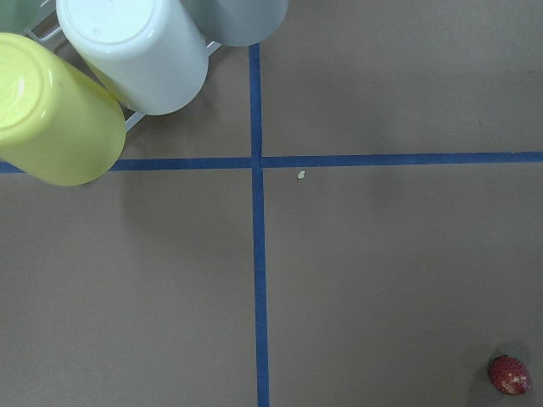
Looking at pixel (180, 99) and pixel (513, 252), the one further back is pixel (513, 252).
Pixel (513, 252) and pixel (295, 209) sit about 19.8 cm from each other.
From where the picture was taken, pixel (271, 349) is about 33.3 cm away.
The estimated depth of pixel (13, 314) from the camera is 32.6 cm.
